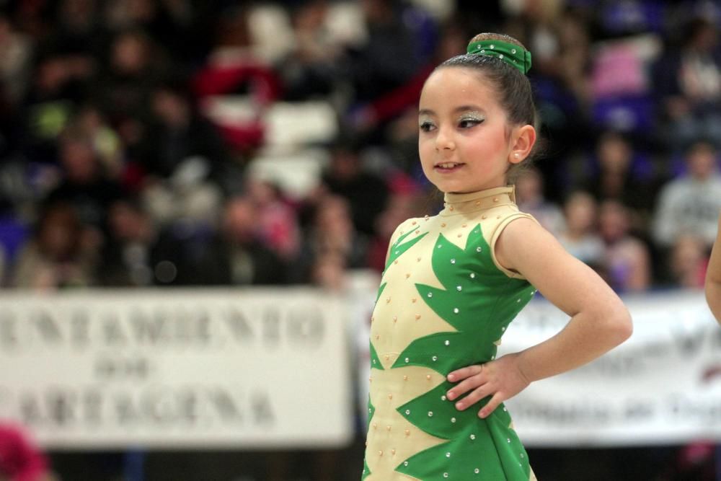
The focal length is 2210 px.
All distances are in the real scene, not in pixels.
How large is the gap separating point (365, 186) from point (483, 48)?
13.2m

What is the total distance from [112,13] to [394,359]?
17856 millimetres

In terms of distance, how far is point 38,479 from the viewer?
8.12 meters

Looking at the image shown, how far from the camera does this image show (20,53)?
72.2ft

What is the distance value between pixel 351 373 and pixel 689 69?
8.41 m

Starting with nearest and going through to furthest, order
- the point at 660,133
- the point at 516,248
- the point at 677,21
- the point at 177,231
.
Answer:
the point at 516,248, the point at 177,231, the point at 660,133, the point at 677,21

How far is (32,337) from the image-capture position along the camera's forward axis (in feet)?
46.3

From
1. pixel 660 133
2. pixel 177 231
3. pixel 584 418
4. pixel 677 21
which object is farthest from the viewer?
pixel 677 21

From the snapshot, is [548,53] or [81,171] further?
[548,53]

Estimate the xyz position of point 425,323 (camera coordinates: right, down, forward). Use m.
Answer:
(0.15, 0.19, 4.98)

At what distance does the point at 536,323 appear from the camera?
44.9 ft

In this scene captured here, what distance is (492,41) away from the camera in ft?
17.3

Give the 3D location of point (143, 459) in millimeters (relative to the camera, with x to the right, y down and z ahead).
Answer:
(-1424, 1436, 14523)

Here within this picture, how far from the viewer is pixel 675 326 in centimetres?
1383

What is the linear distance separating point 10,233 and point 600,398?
19.5 feet

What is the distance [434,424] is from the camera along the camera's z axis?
4.93 m

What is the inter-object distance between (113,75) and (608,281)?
7720 mm

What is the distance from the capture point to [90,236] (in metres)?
16.4

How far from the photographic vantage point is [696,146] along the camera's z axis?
17.7 metres

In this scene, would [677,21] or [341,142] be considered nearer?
[341,142]

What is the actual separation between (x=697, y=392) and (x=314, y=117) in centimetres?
869

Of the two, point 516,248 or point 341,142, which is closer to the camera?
point 516,248

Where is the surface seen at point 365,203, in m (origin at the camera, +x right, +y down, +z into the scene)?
(0.04, -0.31, 18.36)
